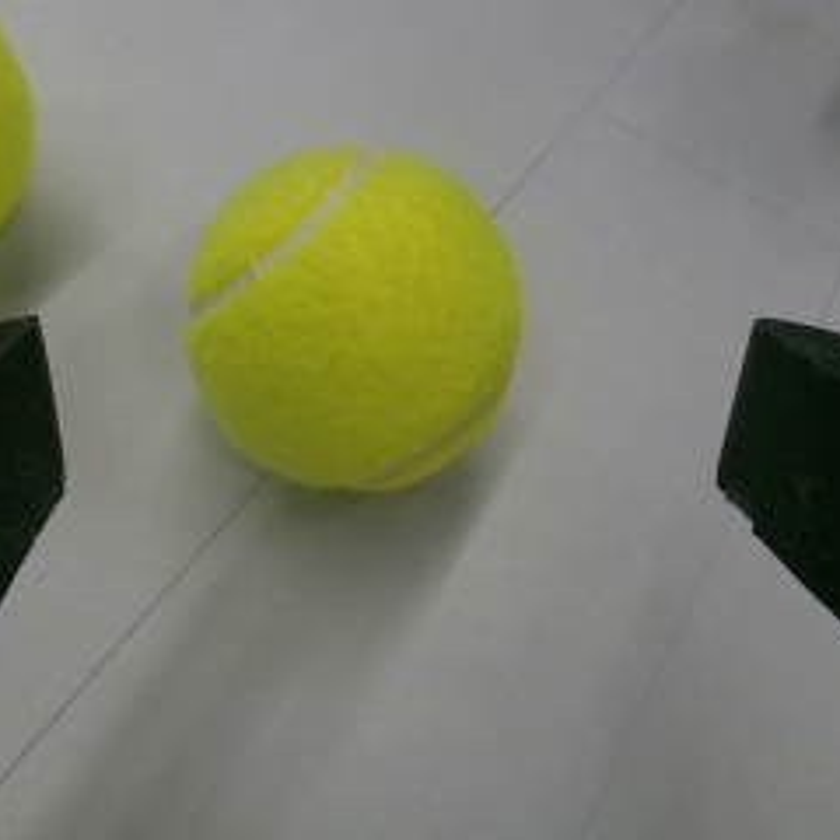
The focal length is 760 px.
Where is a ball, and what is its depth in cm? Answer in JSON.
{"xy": [355, 316], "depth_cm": 12.0}
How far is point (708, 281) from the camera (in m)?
0.215
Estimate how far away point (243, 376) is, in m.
0.129
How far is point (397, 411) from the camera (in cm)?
12.6
